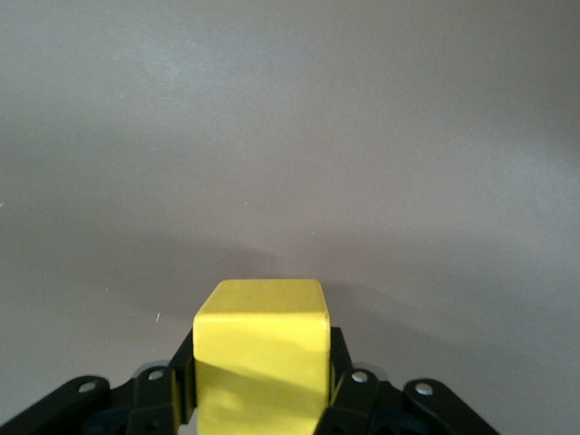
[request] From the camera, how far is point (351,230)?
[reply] 8.5 inches
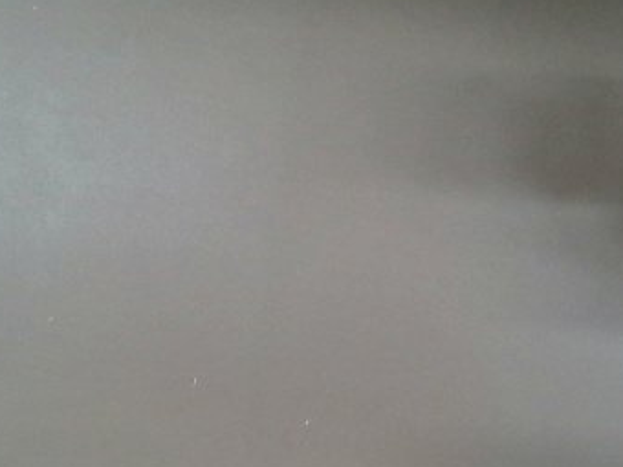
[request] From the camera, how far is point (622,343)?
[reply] 22.9 inches
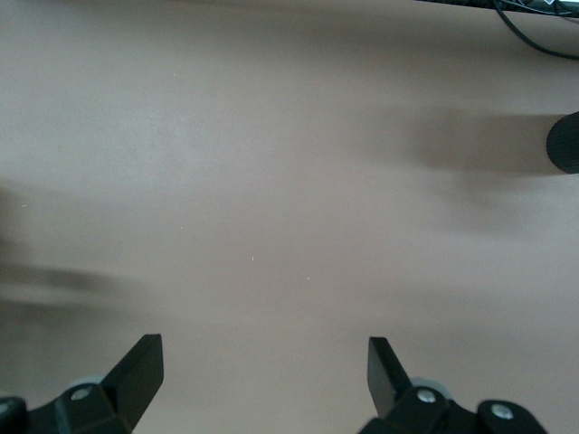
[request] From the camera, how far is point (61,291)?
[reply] 23.8 inches
